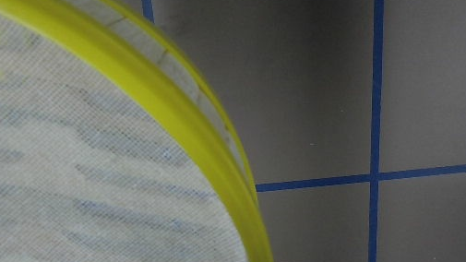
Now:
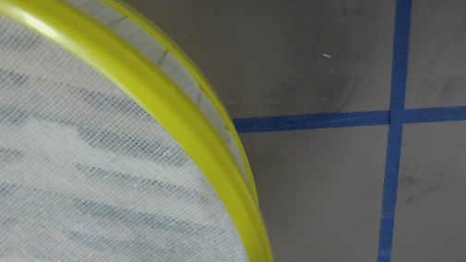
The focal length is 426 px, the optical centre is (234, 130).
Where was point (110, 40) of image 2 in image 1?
moved
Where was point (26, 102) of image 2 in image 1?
moved
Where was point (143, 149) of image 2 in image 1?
moved
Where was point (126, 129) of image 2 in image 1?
moved
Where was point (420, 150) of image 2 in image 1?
[165, 6]
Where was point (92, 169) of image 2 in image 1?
moved
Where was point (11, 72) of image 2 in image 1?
moved
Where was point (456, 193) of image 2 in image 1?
[198, 37]
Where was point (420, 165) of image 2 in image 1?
[167, 17]
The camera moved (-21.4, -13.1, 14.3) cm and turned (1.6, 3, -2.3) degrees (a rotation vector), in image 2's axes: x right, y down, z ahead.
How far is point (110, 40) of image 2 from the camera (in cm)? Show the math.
Same point in image 1: it moved, so can't triangulate
Depth ≈ 10.6 cm
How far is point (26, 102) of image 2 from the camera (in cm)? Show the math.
Same point in image 1: it moved, so can't triangulate
Depth ≈ 14.7 cm
